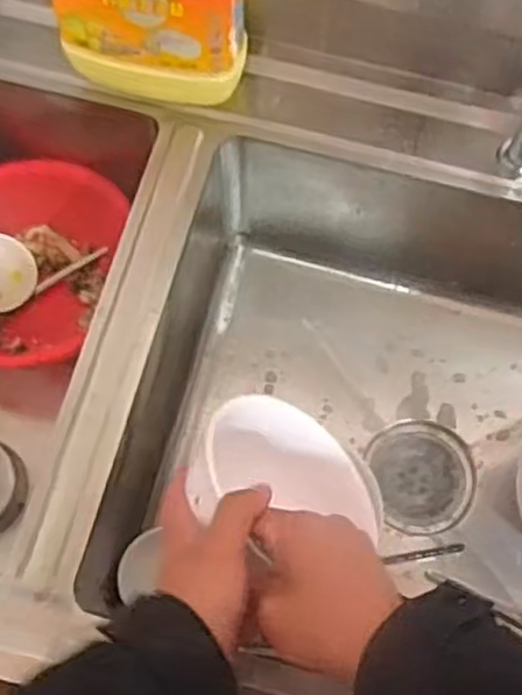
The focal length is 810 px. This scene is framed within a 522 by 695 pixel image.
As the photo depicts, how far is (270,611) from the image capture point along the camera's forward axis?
45.2 centimetres

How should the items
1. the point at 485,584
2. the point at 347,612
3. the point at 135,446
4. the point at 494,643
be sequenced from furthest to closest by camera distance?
1. the point at 485,584
2. the point at 135,446
3. the point at 347,612
4. the point at 494,643

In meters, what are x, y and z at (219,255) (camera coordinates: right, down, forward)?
(-0.042, -0.094, 0.857)

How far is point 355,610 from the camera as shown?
1.492 feet

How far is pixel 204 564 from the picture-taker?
1.490 ft

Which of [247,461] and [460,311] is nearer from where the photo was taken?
[247,461]

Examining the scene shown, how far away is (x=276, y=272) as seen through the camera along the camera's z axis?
87.6 centimetres

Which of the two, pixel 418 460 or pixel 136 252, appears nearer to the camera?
pixel 136 252

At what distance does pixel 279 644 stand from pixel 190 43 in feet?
1.490

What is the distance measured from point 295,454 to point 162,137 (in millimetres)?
304

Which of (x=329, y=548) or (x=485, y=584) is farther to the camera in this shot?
(x=485, y=584)

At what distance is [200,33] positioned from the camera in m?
0.635

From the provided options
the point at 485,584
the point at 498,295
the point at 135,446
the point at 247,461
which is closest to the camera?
the point at 247,461

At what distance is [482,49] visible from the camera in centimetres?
72.1

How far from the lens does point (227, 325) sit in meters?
0.855

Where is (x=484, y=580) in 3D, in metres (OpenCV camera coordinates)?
(0.218, 0.228, 0.761)

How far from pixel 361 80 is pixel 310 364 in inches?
11.08

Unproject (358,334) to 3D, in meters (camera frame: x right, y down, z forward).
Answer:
(0.105, -0.012, 0.861)

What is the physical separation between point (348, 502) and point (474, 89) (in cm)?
39.0

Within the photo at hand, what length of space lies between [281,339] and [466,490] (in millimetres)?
248

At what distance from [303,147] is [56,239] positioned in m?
0.317

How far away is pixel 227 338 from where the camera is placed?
2.796ft

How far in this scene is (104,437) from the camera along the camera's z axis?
613mm
